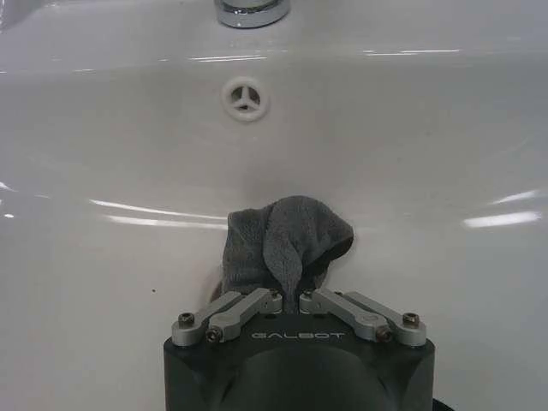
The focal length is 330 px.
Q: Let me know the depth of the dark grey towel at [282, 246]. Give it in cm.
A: Roughly 18.8 centimetres
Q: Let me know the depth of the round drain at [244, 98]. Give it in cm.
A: Roughly 20.2 centimetres
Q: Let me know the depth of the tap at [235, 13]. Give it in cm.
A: Roughly 20.7 centimetres
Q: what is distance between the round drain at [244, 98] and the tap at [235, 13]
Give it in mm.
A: Roughly 56 millimetres
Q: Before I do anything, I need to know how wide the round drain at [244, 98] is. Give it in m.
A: Roughly 0.026 metres
